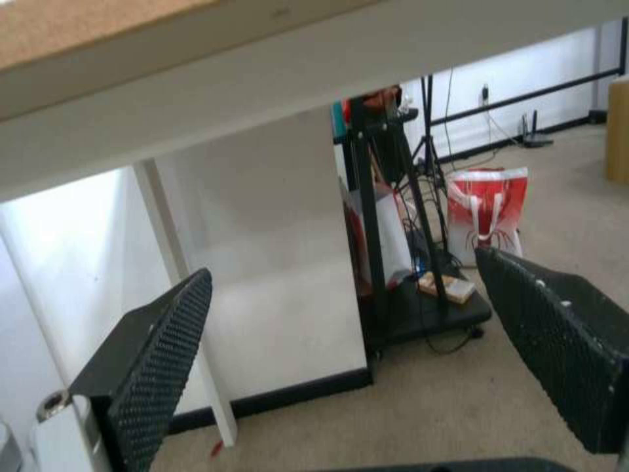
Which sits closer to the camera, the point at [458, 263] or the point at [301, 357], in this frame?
point at [301, 357]

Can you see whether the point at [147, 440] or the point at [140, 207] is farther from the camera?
point at [140, 207]

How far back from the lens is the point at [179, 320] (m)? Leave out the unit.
0.090

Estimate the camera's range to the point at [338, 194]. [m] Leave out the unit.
0.845

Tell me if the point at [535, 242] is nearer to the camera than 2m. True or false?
True

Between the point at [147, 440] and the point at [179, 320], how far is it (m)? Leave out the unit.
0.024

